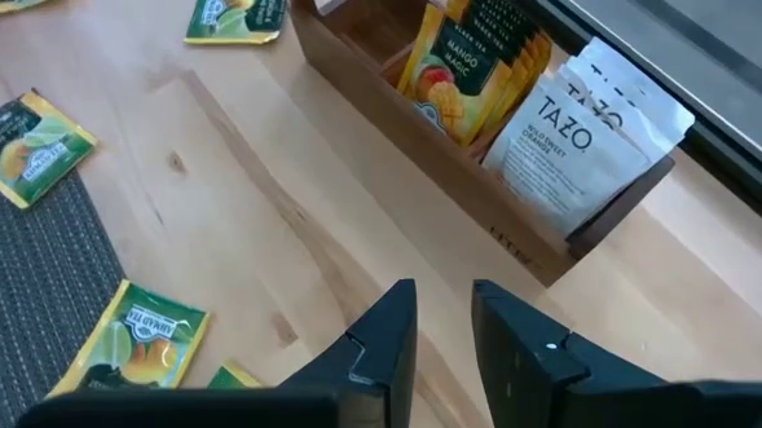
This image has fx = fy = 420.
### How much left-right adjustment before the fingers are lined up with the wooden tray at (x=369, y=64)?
Left: 3.6 centimetres.

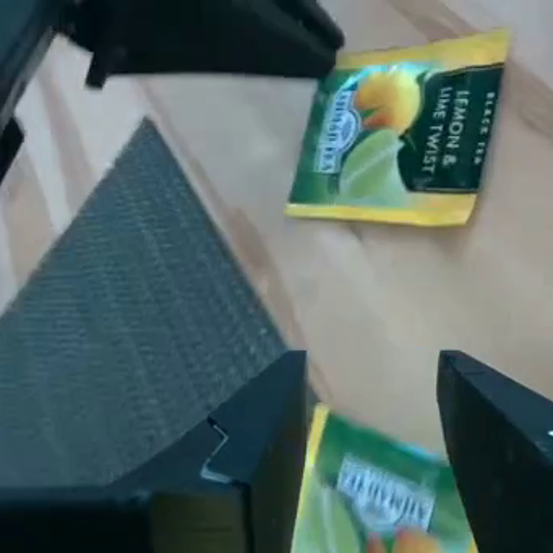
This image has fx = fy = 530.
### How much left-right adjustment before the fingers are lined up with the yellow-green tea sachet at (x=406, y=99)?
Right: 1.5 centimetres.

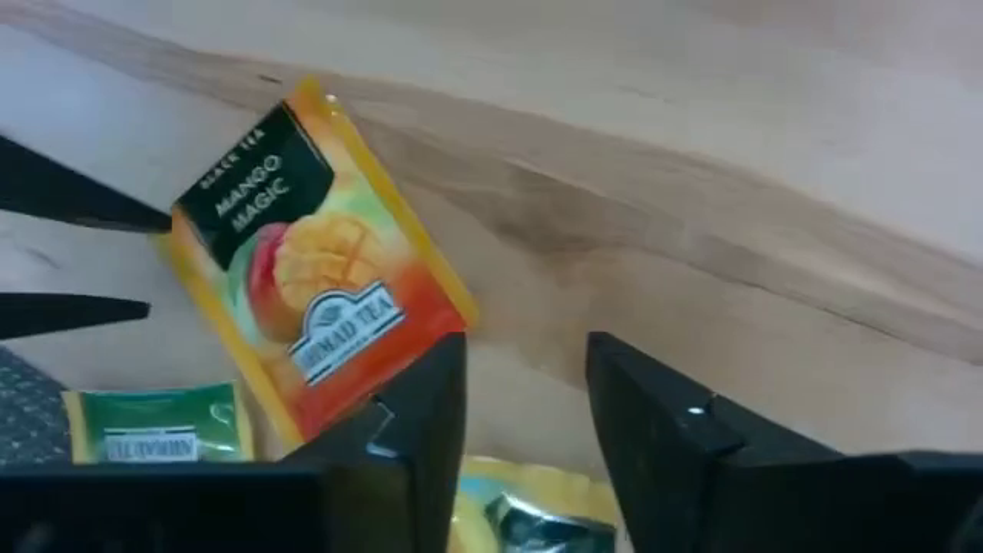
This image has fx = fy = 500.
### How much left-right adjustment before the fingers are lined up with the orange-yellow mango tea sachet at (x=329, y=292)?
Left: 5.1 centimetres.

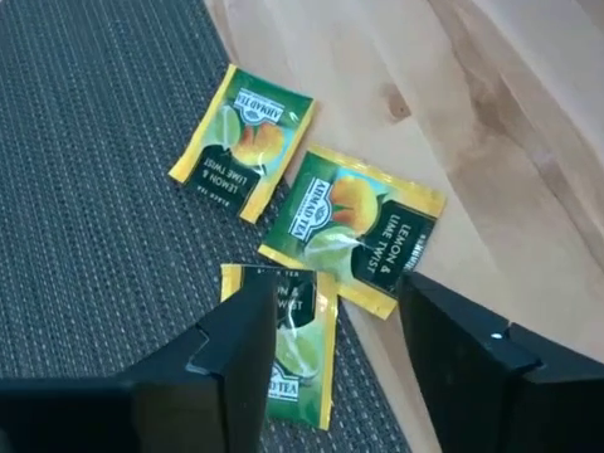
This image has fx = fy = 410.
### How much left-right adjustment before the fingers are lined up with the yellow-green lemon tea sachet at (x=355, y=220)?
Right: 1.3 centimetres.

